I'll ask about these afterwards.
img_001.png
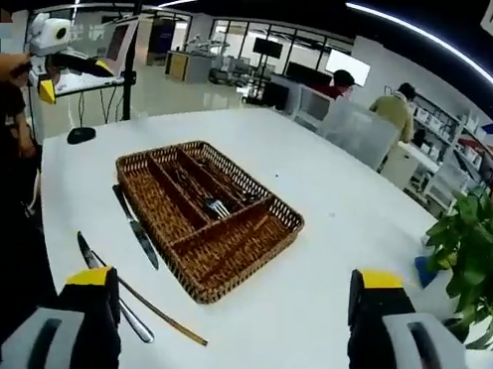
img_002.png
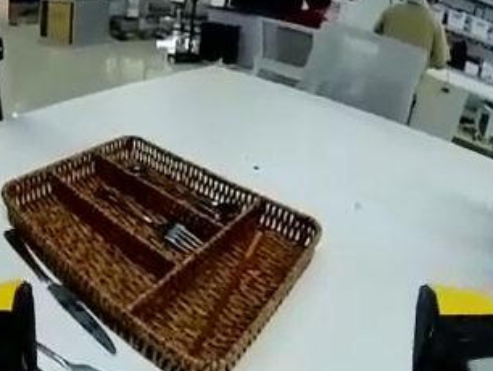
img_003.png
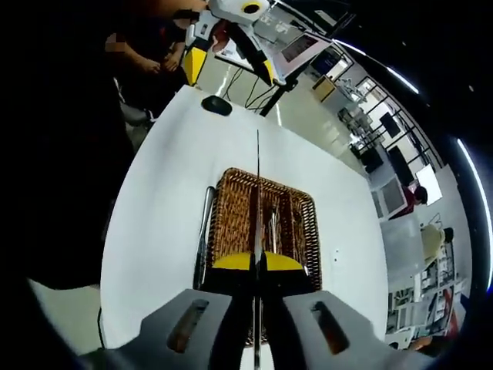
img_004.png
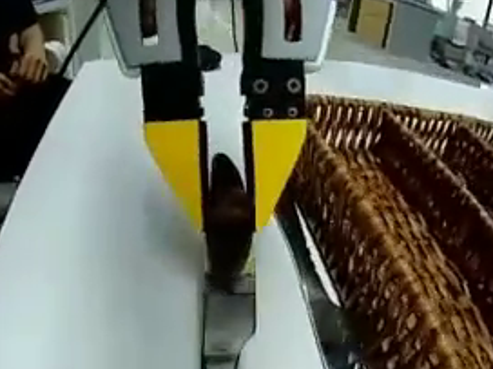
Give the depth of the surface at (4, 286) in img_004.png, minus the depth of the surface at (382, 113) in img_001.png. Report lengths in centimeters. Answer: -162.3 cm
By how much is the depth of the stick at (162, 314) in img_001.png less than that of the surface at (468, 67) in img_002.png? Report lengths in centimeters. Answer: 386.3 cm
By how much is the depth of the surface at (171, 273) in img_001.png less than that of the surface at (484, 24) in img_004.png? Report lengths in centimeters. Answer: 415.3 cm
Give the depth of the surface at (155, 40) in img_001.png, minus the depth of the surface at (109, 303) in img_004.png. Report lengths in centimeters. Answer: 473.9 cm
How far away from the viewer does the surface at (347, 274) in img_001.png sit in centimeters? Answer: 37.5 cm
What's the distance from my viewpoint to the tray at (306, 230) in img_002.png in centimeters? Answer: 44.1 cm
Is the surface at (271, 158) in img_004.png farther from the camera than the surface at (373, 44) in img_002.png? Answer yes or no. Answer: No
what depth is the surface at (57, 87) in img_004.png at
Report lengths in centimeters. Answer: 81.9 cm
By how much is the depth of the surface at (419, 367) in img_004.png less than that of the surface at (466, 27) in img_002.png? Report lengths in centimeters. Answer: 360.0 cm
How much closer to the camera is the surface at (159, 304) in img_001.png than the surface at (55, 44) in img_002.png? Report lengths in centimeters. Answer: 424.4 cm
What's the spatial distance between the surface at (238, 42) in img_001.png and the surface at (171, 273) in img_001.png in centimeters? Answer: 670.3 cm
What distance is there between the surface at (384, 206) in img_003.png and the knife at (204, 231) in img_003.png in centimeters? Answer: 212.9 cm
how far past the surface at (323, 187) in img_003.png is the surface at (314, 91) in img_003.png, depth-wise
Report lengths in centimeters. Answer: 414.7 cm
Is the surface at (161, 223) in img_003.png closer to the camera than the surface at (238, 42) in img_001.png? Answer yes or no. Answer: Yes
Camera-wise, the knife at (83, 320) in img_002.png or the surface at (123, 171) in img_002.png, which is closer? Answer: The knife at (83, 320) in img_002.png
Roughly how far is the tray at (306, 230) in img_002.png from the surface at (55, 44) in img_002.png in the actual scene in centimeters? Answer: 559.9 cm
